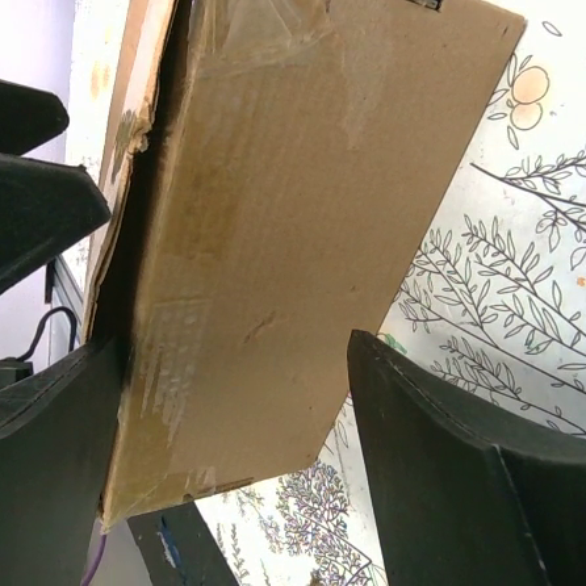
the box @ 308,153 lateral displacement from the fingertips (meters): right 0.017
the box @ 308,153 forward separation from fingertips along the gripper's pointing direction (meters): 0.022
